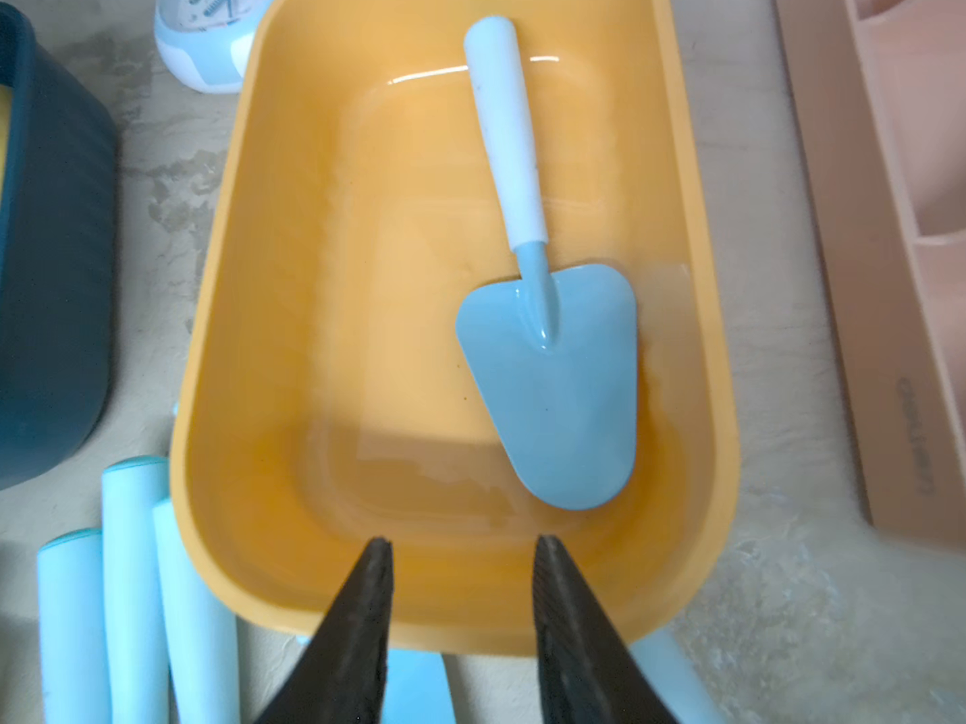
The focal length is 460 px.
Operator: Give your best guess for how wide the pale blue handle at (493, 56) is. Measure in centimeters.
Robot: Just about 2.3cm.
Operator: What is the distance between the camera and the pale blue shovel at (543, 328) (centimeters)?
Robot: Estimated at 18.3cm.
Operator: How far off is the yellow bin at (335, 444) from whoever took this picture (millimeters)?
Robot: 198mm, roughly.
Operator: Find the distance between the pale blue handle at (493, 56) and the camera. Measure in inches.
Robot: Around 8.4in.
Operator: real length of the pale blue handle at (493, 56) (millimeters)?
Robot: Around 106mm long.
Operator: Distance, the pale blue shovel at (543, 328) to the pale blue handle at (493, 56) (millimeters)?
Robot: 122mm
